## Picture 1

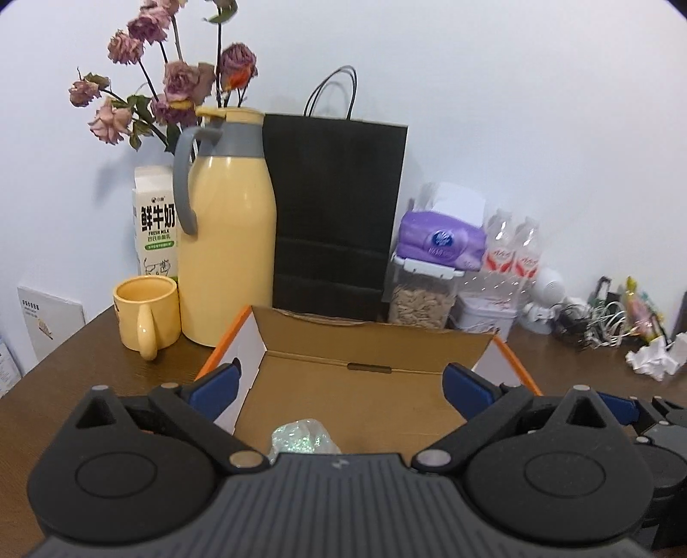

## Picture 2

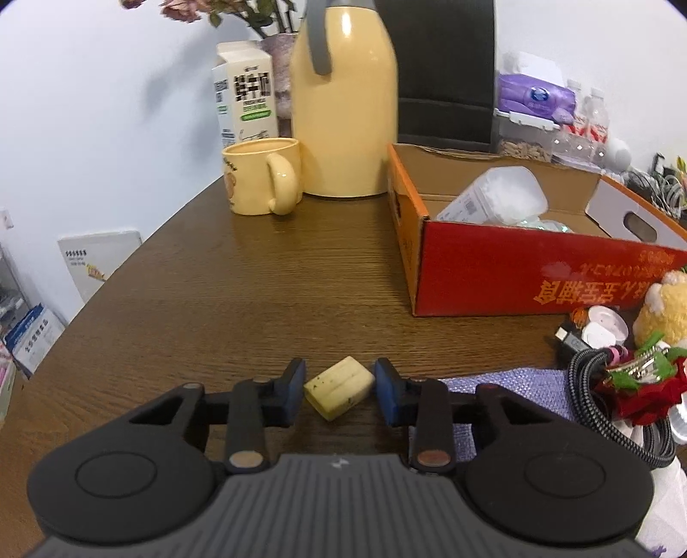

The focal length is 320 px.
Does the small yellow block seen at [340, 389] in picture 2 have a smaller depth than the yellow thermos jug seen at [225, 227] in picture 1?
Yes.
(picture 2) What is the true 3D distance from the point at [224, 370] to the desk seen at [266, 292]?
76 millimeters.
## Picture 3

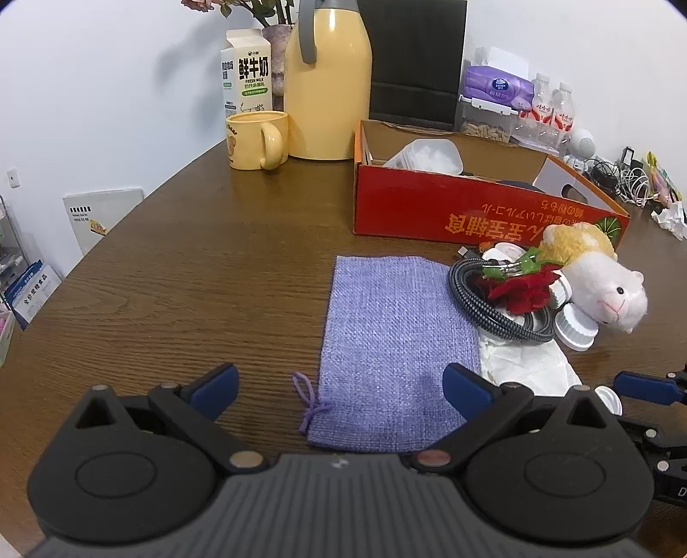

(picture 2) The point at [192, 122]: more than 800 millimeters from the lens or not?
No.
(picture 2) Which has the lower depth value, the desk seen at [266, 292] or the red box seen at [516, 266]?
The red box.
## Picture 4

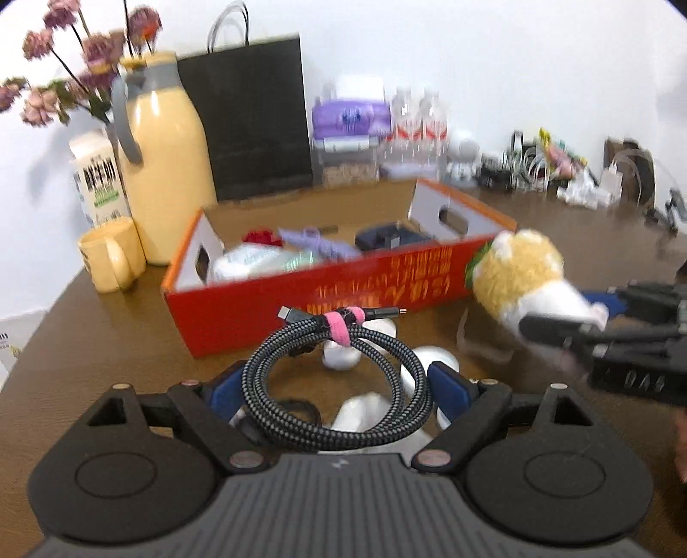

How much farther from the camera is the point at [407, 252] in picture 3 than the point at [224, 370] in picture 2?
104 millimeters.
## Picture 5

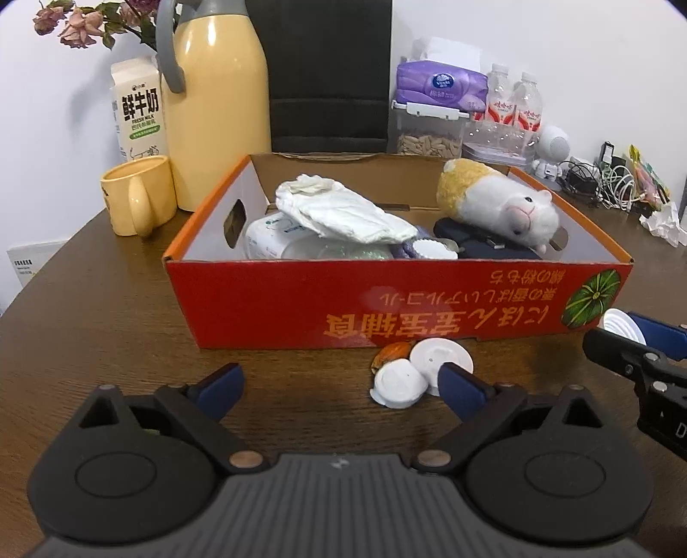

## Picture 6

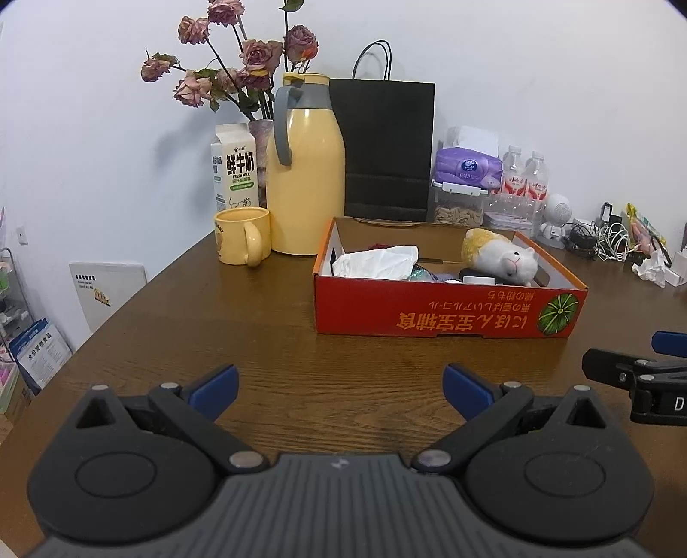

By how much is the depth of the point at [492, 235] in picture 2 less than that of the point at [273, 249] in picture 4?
156 millimeters.
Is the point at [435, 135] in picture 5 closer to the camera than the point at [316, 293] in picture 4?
No.
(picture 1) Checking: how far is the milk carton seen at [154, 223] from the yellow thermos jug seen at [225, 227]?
179 millimeters.
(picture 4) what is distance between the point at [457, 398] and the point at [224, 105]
551 millimeters.
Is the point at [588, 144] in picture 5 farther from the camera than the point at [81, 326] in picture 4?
Yes.
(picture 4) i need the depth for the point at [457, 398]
112 millimeters.
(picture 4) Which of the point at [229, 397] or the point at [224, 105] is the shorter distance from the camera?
The point at [229, 397].
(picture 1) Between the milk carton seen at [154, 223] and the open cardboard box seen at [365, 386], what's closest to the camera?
The open cardboard box.
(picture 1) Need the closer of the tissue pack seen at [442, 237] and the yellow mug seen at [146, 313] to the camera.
The yellow mug.
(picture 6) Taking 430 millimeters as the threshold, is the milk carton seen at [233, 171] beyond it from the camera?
Yes.
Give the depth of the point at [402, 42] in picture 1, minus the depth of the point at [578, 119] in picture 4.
-245 millimeters.
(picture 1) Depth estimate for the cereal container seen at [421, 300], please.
498 millimeters.
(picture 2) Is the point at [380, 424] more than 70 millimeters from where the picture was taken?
Yes.
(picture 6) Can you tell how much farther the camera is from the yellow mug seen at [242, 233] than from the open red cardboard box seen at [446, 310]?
157 millimeters.
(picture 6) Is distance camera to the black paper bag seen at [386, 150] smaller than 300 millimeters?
No.
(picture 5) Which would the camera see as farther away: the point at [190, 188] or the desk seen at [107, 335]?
The point at [190, 188].
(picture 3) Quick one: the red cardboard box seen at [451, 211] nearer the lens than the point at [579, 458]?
No.
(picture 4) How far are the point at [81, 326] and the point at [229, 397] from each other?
332 millimeters.
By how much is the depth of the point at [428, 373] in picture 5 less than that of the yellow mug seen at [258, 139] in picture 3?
226 millimeters.
